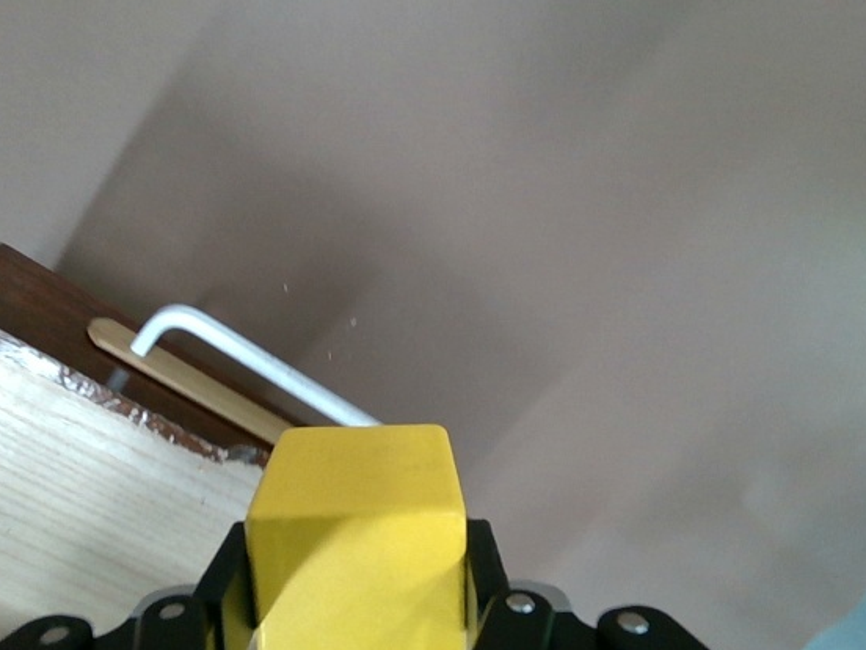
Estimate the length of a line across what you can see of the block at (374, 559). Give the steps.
Physical size ≈ 4.7 cm
Endpoints: (250, 562), (467, 557)
Size in pixels = √((467 - 250)² + (562 - 557)²) = 217 px
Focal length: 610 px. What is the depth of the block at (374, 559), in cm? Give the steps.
Distance = focal length · physical size / size in pixels = 610 · 4.7 / 217 = 13.2 cm
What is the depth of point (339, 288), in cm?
43.2
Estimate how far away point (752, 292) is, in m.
0.472
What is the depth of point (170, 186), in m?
0.392
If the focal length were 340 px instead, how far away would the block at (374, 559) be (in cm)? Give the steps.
Distance = focal length · physical size / size in pixels = 340 · 4.7 / 217 = 7.4 cm
